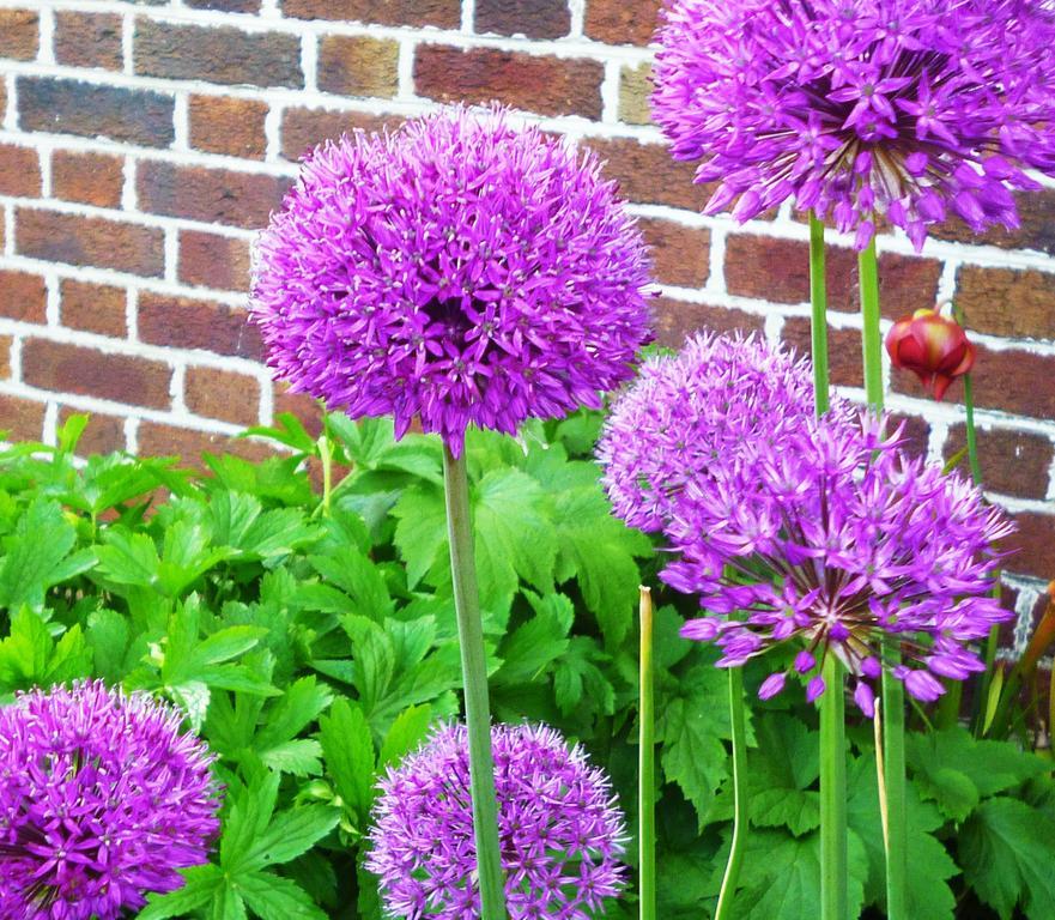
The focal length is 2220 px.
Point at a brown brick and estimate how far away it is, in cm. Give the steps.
Position in the image: (510, 80)
Opposite edges: (414, 68), (599, 90)
Size in pixels = √((599 - 414)² + (90 - 68)²) = 186 px
Real size ≈ 16.8 cm
Depth = focal length × real size / size in pixels = 2220 × 16.8 / 186 = 200.5 cm
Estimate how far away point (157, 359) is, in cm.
230.4
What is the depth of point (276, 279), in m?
0.99
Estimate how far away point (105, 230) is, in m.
2.30
